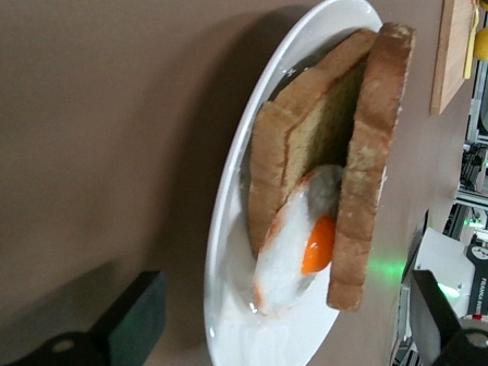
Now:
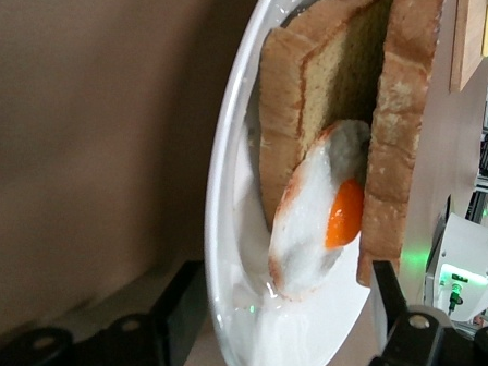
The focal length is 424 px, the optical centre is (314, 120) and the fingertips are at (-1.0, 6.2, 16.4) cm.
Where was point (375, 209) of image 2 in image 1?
[343, 245]
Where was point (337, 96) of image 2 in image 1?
[316, 147]
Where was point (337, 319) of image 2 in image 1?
[309, 333]
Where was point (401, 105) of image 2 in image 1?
[366, 165]
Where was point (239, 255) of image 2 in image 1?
[228, 278]
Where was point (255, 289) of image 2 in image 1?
[239, 308]
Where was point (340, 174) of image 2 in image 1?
[316, 212]
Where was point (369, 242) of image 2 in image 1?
[338, 272]
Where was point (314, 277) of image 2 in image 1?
[290, 298]
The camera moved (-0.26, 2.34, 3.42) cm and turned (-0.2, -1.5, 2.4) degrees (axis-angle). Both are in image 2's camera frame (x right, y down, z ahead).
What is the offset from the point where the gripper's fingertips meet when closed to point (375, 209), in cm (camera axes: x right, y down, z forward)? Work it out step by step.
In image 1: (343, 245)
Lens distortion: small
Without the rotation = (343, 245) rotated by (0.2, 1.5, -2.4) degrees = (359, 242)
Disparity in y = 242 − 209 = 33 px
Pixels from centre = 242 − 120 = 122 px
Depth = (focal length × move down − pixels from centre × move ahead) / disparity = (424 × 2.34 − 122 × 3.42) / 33 = (992.16 − 417.24) / 33 = 574.92 / 33 = 17.4 cm
Right of the camera = (x − centre x) × depth / focal length = (375 − 314) × 17.4 / 424 = 2.5 cm
Down from the camera = (y − centre y) × depth / focal length = (209 − 120) × 17.4 / 424 = 3.7 cm
Offset = (right, down, depth) − fingertips = (2.5, 3.7, 17.4) − (-1.0, 6.2, 16.4) = (3.5, -2.5, 1.0) cm
Between the fingers? no
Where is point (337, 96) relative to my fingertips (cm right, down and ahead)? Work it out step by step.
In image 1: (316, 147)
Lens distortion: small
Without the rotation = (316, 147) rotated by (0.2, 1.5, -2.4) degrees = (328, 145)
Disparity in y = 145 − 96 = 49 px
Pixels from centre = 145 − 120 = 25 px
Depth = (focal length × move down − pixels from centre × move ahead) / disparity = (424 × 2.34 − 25 × 3.42) / 49 = (992.16 − 85.5) / 49 = 906.66 / 49 = 18.5 cm
Right of the camera = (x − centre x) × depth / focal length = (337 − 314) × 18.5 / 424 = 1.0 cm
Down from the camera = (y − centre y) × depth / focal length = (96 − 120) × 18.5 / 424 = -1.0 cm
Offset = (right, down, depth) − fingertips = (1.0, -1.0, 18.5) − (-1.0, 6.2, 16.4) = (2.0, -7.2, 2.1) cm
Between the fingers? no
